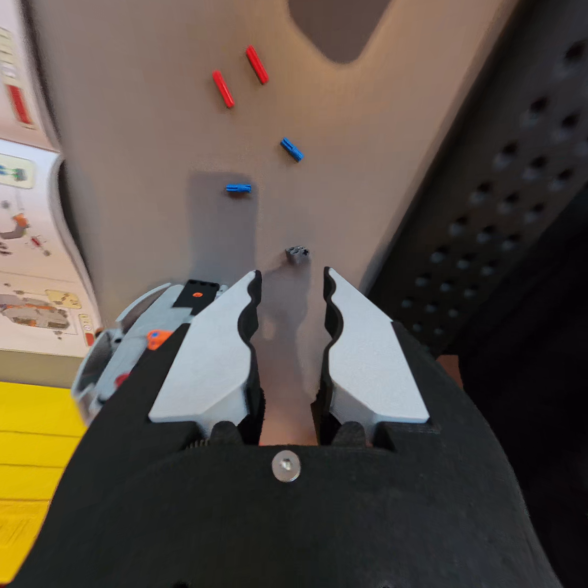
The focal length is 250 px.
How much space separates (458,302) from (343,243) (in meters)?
0.109

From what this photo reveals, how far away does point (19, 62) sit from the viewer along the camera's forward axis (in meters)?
0.121

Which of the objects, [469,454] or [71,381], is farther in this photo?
[71,381]

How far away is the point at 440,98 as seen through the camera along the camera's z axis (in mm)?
147

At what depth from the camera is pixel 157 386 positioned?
7.0 centimetres

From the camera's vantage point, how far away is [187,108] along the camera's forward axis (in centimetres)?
14.2

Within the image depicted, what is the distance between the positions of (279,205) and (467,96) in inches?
5.10

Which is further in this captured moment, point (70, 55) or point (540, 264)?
point (540, 264)

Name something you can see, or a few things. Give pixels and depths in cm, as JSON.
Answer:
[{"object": "table", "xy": [366, 133], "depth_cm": 15.5}, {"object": "small grey connector", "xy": [297, 254], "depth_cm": 18.3}]

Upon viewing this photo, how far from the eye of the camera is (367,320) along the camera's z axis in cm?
9.4

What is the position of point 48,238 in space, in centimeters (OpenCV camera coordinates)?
(-15.9, -3.6, 16.0)

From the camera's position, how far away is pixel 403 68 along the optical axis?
0.455 feet

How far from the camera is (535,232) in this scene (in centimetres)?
17.7

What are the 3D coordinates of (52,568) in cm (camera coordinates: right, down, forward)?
(-3.9, 4.4, 4.0)

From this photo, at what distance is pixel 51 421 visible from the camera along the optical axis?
227mm

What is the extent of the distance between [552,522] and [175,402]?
277 millimetres

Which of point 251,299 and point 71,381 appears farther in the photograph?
point 71,381

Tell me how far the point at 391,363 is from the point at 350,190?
5.30 inches
